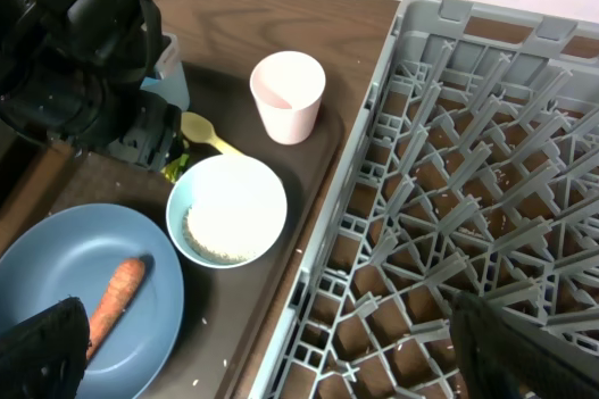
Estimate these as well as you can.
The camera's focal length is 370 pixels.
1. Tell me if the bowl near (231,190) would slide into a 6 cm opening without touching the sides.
no
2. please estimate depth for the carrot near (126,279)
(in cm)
About 36.5 cm.
